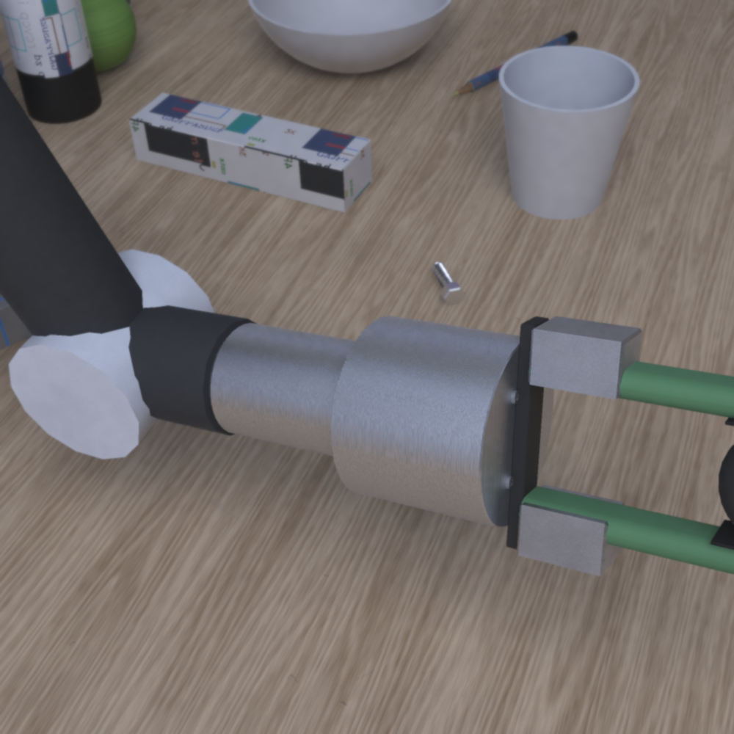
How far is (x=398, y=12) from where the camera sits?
0.96 m

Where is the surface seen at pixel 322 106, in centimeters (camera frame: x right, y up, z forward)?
(-3.6, 20.9, 87.6)

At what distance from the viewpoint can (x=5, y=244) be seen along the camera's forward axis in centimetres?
44.0

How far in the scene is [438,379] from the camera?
39.9 cm

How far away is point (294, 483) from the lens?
0.58 m

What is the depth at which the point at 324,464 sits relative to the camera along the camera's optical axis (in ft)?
1.93

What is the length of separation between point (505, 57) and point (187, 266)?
1.208 feet

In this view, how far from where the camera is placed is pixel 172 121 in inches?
31.29

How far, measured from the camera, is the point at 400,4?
96.5 centimetres

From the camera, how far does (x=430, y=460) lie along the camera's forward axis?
39.8cm

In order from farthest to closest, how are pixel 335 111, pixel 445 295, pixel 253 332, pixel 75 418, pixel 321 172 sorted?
pixel 335 111
pixel 321 172
pixel 445 295
pixel 75 418
pixel 253 332

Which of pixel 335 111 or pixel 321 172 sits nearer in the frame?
pixel 321 172

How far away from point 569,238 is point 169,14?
487 millimetres

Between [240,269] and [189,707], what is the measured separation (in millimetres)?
319

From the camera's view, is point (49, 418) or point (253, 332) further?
point (49, 418)

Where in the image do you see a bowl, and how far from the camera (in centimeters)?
(349,20), 97.4 centimeters

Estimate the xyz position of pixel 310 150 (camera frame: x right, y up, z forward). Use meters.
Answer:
(-0.039, 0.151, 0.759)

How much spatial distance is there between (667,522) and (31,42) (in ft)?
2.08

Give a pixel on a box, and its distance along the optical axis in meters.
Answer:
(253, 151), 0.765 meters
